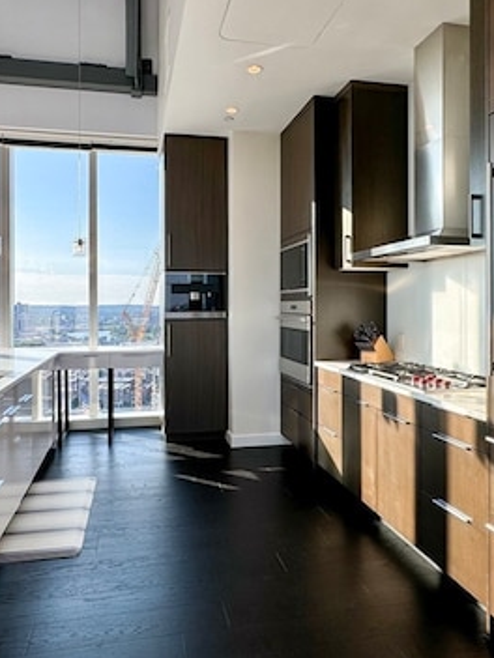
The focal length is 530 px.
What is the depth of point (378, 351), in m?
3.80
